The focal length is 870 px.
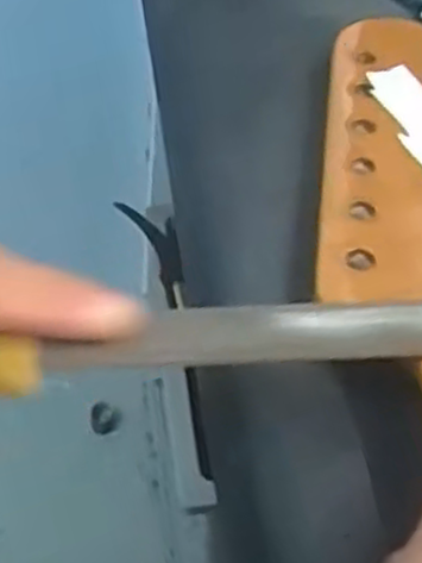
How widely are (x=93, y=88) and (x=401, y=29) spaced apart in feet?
2.422

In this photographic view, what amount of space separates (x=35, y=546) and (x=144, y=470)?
6.71 inches

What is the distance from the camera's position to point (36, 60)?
102.0 cm

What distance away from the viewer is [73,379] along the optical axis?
45.44 inches

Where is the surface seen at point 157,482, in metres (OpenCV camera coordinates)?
(-0.068, 0.252, 1.108)

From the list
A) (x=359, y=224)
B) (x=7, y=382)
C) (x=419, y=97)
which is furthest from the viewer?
(x=419, y=97)

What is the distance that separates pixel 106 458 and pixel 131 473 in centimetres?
3.6

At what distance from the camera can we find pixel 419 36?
0.384 m

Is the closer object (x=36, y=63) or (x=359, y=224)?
(x=359, y=224)

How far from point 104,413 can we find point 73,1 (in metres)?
0.519

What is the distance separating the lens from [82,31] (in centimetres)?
100.9

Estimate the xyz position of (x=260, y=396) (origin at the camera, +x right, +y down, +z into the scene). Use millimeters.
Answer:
(14, 34, 262)

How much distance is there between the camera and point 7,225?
111.9 centimetres

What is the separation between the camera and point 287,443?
0.862 ft

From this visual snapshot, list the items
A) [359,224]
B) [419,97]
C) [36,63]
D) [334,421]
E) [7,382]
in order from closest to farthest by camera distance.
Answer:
[7,382] → [334,421] → [359,224] → [419,97] → [36,63]

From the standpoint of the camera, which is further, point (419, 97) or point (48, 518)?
point (48, 518)

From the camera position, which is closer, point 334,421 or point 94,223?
point 334,421

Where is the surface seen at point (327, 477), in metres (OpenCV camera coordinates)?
(0.034, 0.057, 0.261)

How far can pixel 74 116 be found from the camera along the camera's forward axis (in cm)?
108.6

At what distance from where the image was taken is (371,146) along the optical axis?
33.0 cm

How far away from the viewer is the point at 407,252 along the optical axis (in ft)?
0.953

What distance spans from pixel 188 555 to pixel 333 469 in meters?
0.841

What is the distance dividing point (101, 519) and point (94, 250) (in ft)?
1.078
